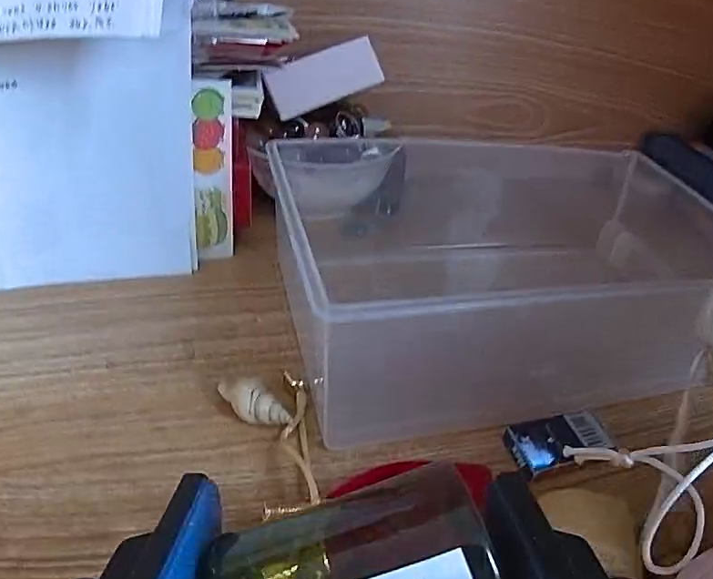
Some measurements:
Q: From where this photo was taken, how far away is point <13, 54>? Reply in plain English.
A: The depth of point <13, 54> is 9.1 inches.
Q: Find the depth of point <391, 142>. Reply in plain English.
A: Looking through the camera, point <391, 142> is about 12.4 inches away.
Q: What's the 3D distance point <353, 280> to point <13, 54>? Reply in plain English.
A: The straight-line distance between point <353, 280> and point <13, 54> is 9.0 inches.
